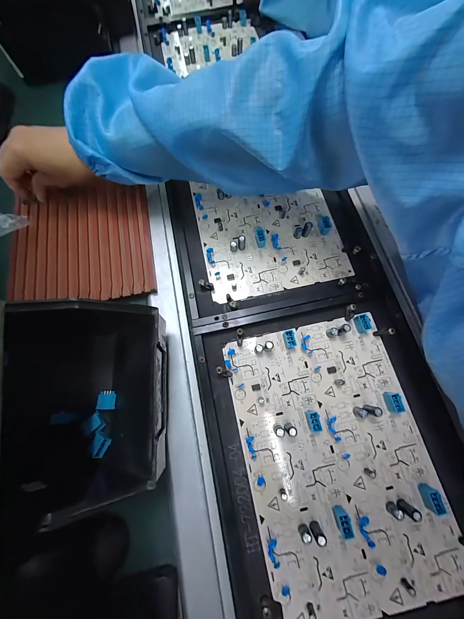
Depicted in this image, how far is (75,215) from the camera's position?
0.313 metres

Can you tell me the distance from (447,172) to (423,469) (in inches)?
10.92

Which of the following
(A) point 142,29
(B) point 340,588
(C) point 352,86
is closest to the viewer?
(C) point 352,86

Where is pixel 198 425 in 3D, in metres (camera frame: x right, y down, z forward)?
(-0.037, 0.128, 0.256)

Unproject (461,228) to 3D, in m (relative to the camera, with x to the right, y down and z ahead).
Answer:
(0.166, -0.058, 0.169)

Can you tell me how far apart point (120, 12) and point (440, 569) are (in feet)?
2.905

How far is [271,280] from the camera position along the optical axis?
308 mm

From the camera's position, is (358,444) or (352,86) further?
(358,444)

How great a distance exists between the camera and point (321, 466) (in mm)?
244

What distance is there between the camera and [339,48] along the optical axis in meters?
0.162

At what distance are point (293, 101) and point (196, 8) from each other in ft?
1.778

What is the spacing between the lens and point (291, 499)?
0.236 metres

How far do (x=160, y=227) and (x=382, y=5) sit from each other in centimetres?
27.9

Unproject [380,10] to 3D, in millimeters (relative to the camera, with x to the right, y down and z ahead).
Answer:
(96, -193, 151)

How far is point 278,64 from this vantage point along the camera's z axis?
0.191 metres

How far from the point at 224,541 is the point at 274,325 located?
22.6cm

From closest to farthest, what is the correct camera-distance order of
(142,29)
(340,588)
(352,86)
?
(352,86) → (340,588) → (142,29)

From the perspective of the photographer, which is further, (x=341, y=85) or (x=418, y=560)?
(x=418, y=560)

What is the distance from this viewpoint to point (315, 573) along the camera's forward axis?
21.9 centimetres

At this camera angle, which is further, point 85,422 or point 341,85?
point 85,422

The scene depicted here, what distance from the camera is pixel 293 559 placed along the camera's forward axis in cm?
22.2

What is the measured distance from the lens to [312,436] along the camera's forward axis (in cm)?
25.4

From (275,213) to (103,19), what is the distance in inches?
18.96
